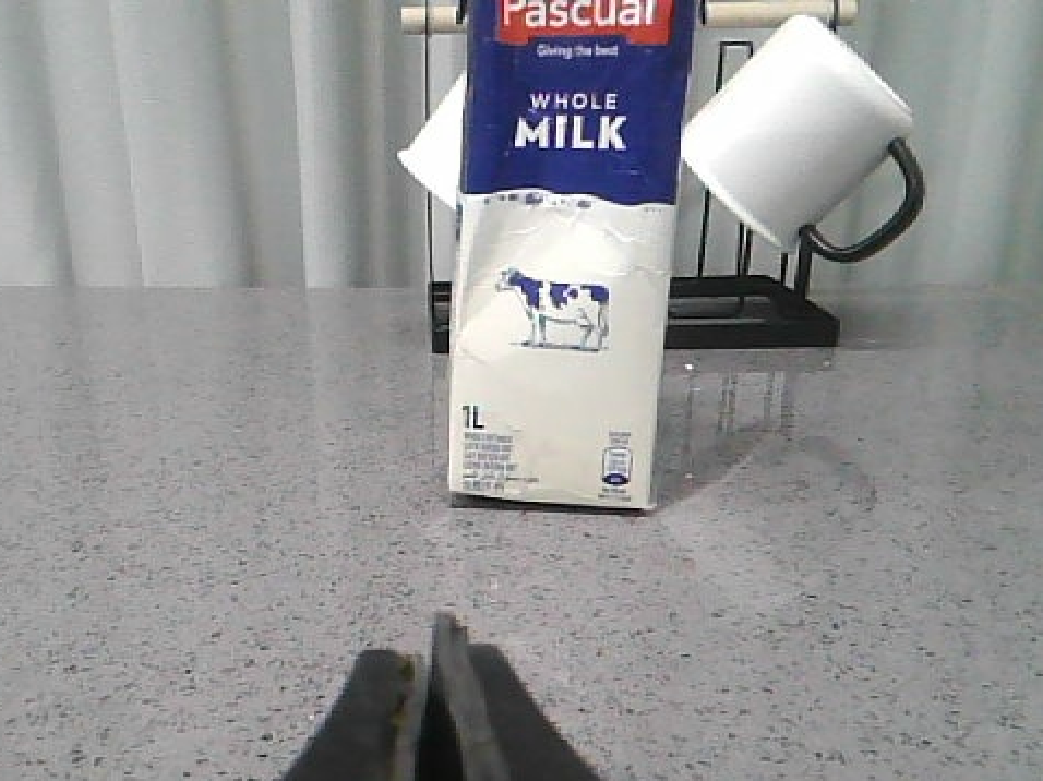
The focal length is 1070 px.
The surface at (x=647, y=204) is 11.1 centimeters above the counter.
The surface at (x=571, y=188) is 11.5 centimeters above the counter.
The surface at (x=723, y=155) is 10.5 centimeters above the counter.
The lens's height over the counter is 16.0 centimeters.
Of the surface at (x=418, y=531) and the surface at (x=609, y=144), the surface at (x=418, y=531) is lower.
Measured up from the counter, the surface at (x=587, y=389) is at 4.8 centimeters.
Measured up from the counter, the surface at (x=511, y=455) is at 2.3 centimeters.
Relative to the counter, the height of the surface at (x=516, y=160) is 12.4 centimeters.
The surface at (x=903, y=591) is 0.0 centimeters above the counter.
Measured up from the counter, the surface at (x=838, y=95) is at 13.3 centimeters.
